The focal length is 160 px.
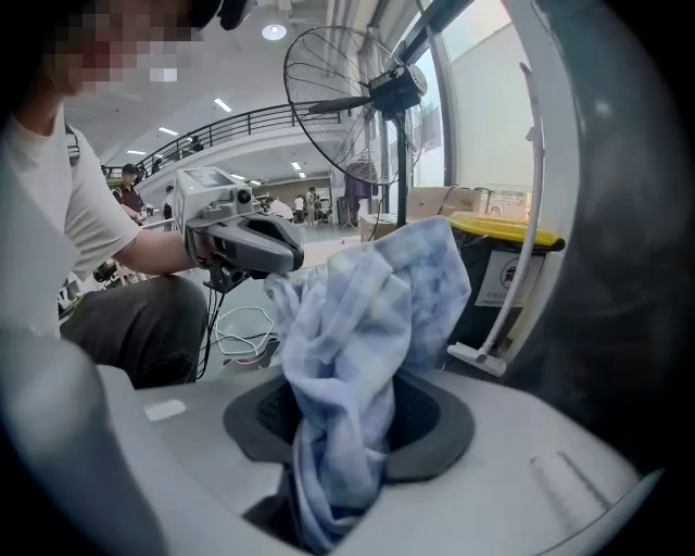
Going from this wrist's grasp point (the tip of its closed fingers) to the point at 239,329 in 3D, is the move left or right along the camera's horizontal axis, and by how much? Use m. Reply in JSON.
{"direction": "left", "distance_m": 0.583}

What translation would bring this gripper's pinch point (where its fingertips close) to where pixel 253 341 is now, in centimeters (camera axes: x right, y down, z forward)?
(-45.0, 25.9, 60.8)

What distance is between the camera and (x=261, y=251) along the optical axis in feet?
0.436

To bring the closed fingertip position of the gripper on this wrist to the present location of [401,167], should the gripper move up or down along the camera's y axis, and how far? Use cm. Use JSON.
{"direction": "up", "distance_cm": 46.1}

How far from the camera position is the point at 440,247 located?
0.104 meters

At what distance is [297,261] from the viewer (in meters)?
0.143

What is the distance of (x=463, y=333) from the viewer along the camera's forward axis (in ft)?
1.833

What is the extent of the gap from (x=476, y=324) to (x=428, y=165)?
170.5 centimetres

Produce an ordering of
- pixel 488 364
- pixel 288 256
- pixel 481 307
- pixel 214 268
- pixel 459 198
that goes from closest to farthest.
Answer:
pixel 288 256 < pixel 214 268 < pixel 488 364 < pixel 481 307 < pixel 459 198

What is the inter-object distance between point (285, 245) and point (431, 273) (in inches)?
4.87

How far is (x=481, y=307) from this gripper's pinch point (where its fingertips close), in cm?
62.0

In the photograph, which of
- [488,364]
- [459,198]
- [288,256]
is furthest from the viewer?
[459,198]

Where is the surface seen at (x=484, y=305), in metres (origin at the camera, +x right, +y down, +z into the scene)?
(0.484, 0.098, 0.474)

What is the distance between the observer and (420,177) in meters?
1.639

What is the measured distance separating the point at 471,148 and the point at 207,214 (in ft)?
5.289

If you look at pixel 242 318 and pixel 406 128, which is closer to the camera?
pixel 406 128

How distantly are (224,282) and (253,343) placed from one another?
0.677 meters

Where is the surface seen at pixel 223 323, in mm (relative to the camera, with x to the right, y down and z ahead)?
(-743, 272, 836)

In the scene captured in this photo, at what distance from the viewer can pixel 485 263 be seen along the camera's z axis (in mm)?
423

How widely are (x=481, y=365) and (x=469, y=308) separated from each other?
20.0cm

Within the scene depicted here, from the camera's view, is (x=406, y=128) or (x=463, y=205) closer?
(x=406, y=128)

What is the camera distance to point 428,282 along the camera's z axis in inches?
4.10

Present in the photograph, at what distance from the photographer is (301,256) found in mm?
145

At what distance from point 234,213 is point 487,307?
0.725 m

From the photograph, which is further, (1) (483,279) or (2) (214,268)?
(1) (483,279)

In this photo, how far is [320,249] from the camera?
6.991 ft

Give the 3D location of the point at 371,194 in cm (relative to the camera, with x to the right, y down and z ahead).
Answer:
(47.9, -158.2, 292.2)
